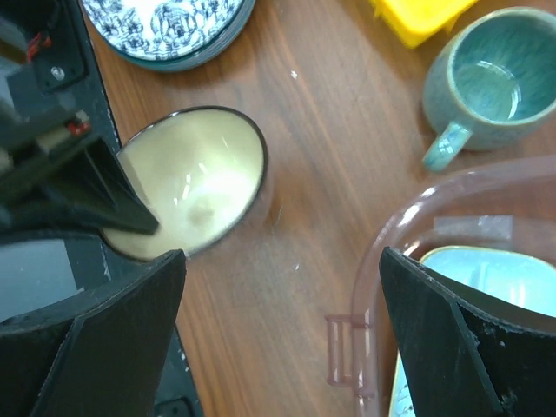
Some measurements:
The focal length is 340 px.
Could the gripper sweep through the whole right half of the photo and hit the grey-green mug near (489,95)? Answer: Yes
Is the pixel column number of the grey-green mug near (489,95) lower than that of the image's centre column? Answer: No
